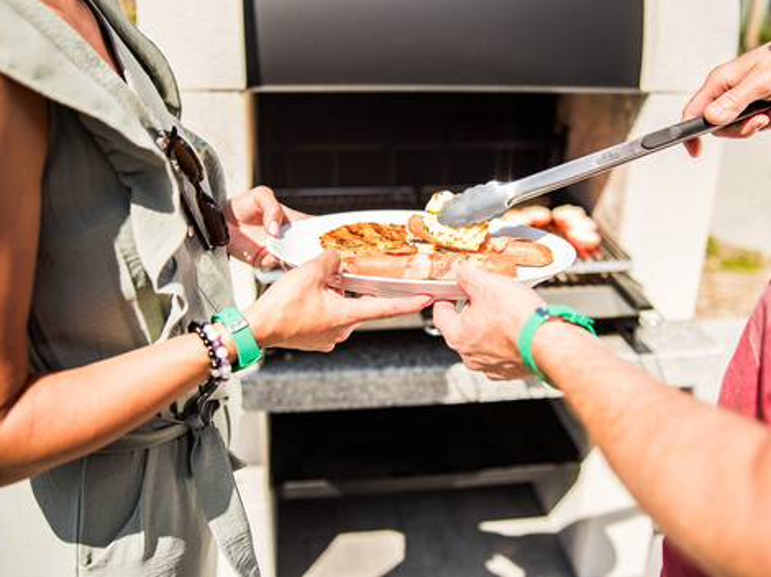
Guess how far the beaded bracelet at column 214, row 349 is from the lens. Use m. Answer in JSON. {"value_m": 0.619}
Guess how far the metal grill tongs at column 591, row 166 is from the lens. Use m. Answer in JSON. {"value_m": 0.754}
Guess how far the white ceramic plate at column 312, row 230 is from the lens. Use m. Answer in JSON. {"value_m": 0.926}
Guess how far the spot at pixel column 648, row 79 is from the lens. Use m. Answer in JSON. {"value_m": 1.128}
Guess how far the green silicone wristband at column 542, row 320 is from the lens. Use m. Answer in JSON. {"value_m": 0.629}
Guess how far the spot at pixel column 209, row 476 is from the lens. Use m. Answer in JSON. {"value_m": 0.737}
